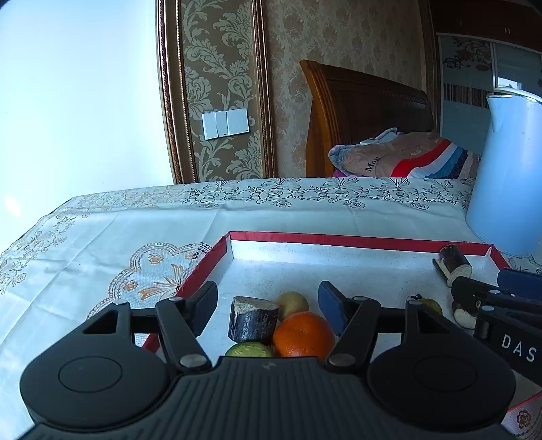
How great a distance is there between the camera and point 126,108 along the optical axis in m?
0.624

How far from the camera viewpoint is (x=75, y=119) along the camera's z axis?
0.550 m

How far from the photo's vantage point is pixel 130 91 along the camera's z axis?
60.7cm

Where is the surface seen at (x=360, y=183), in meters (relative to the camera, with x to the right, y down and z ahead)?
(0.187, -0.086, 0.487)

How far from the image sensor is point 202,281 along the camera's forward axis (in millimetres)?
225

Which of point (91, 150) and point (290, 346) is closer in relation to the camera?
point (290, 346)

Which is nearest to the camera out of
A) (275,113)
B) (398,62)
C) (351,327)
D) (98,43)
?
(351,327)

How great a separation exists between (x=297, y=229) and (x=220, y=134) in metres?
0.603

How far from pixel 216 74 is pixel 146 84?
0.236m

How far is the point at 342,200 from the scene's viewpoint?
41.3 cm

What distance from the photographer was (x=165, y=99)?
0.650 meters

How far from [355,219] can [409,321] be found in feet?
0.963

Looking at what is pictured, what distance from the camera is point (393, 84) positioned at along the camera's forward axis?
1.448 m

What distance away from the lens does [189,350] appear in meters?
0.064

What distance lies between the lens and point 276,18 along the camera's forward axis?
0.810m

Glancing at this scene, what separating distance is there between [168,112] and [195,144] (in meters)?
0.144

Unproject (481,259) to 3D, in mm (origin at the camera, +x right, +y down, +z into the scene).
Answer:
(248, 40, 215)

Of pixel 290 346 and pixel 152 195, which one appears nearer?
pixel 290 346

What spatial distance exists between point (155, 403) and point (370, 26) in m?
1.911

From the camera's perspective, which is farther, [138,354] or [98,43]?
[98,43]

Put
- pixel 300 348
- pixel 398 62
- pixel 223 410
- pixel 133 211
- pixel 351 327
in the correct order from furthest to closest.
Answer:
pixel 398 62
pixel 133 211
pixel 300 348
pixel 351 327
pixel 223 410

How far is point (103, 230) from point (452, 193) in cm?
67.4

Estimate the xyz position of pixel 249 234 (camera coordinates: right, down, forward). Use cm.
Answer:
(-2.0, 0.9, 27.0)
